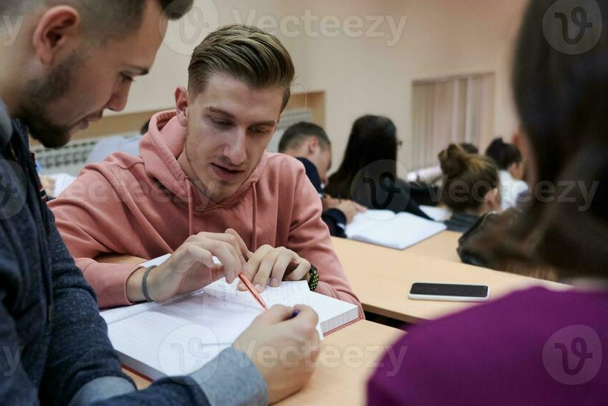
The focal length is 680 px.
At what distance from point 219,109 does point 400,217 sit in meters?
1.53

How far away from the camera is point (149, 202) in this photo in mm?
1583

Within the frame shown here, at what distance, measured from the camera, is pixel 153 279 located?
124 centimetres

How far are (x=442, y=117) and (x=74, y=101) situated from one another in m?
5.77

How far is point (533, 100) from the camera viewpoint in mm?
533

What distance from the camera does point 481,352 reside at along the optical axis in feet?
1.52

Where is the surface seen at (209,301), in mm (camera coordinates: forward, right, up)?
(1202, -169, -176)

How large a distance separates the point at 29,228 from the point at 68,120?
17cm

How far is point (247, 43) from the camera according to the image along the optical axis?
149 cm

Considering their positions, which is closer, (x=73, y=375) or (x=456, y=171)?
(x=73, y=375)

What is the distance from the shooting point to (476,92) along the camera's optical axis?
6764mm

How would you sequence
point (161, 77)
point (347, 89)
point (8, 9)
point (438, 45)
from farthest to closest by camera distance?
point (438, 45) > point (347, 89) > point (161, 77) > point (8, 9)

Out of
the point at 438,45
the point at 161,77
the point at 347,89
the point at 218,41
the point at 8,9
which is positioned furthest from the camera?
the point at 438,45

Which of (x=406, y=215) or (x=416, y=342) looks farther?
(x=406, y=215)

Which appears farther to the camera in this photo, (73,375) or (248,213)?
(248,213)

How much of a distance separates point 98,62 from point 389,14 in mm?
4688

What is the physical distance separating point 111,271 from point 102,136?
2.46 metres

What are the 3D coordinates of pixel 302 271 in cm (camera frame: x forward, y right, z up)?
(138, 0, -14)

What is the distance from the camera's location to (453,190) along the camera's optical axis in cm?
316

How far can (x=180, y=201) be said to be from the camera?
1602 mm

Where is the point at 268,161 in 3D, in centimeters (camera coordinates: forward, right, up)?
(173, -9, 10)

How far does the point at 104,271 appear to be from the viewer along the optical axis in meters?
1.30

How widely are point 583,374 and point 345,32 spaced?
15.5 ft
